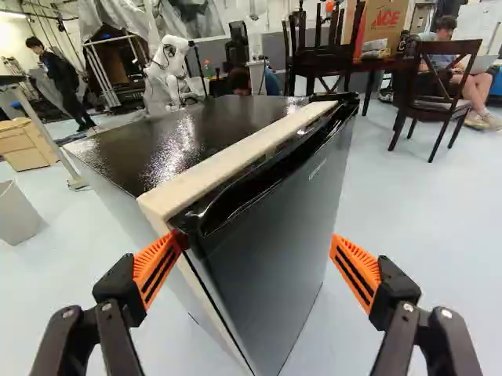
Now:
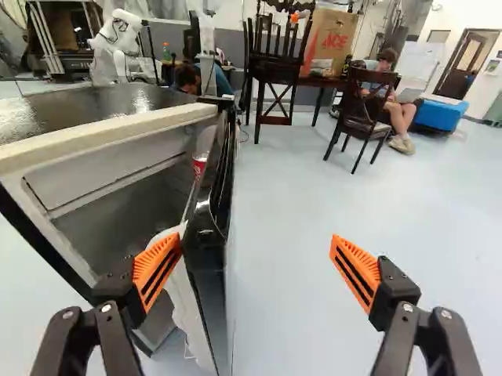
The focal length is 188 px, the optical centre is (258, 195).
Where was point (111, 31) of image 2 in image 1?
[163, 57]
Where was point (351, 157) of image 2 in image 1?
[424, 143]
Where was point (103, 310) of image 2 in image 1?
on the gripper
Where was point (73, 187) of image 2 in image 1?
hidden
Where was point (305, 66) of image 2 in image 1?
[357, 51]
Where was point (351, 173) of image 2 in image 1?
[429, 161]
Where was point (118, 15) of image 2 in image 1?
[167, 41]
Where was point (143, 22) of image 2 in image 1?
[190, 43]
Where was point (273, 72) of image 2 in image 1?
[324, 64]
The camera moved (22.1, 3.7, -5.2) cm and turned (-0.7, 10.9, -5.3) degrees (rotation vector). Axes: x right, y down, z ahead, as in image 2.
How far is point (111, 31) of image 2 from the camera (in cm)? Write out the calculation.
Match in image 1: (163, 57)
Lens distortion: too large to triangulate
Depth: about 174.8 cm
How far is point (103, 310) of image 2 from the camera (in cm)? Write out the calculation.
Match in image 1: it moves with the camera, so can't triangulate
Depth: about 9.8 cm
